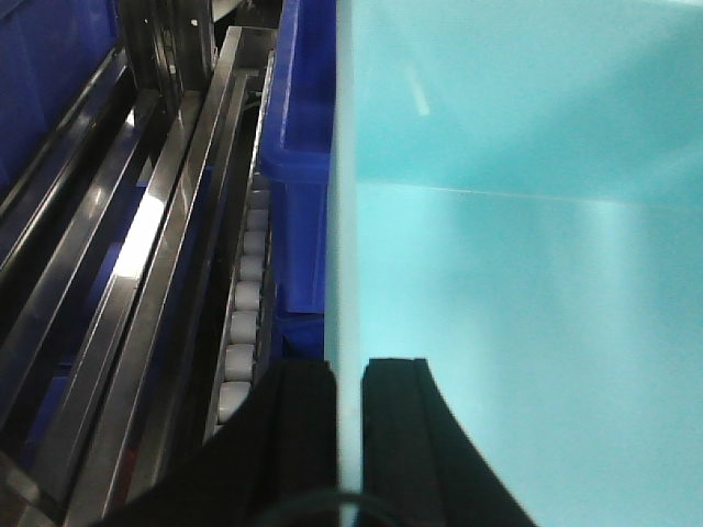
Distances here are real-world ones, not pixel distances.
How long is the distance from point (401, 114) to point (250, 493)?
19.0 centimetres

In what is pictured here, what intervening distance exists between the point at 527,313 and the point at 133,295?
1.152 feet

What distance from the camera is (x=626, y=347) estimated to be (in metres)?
0.220

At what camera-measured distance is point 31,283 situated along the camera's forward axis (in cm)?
48.5

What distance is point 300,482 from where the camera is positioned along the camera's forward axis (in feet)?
0.264

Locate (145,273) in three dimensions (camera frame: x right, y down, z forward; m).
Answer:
(-0.173, 0.032, 0.486)

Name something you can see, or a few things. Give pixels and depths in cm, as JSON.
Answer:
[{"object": "blue bin", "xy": [516, 221], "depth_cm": 23.6}]

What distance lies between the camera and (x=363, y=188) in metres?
0.275

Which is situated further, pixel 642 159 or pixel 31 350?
pixel 31 350

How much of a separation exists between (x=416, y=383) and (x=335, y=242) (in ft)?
0.160

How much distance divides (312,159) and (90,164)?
1.357ft

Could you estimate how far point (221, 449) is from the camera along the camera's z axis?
3.21 inches

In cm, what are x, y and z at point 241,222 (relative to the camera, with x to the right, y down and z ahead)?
(-10.7, -1.8, 59.1)

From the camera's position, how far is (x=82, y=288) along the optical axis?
0.512 meters

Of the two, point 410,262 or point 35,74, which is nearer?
point 410,262

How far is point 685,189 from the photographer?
24.3 centimetres

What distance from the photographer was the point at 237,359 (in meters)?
0.446
